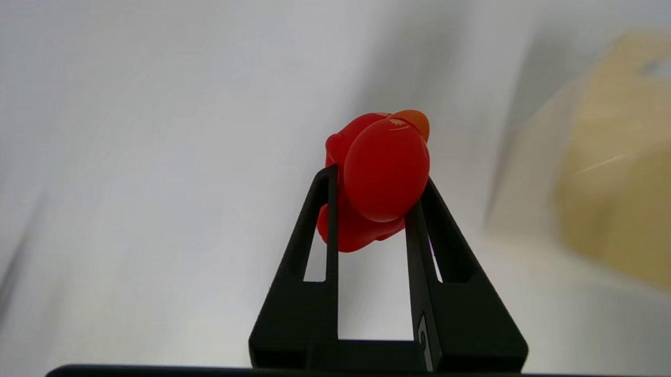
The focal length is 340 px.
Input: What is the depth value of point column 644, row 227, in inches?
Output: around 11.0 in
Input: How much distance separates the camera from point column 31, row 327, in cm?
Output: around 30.8 cm
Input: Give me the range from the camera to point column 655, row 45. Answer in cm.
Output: around 32.0 cm
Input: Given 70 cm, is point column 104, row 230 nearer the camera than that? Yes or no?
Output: yes
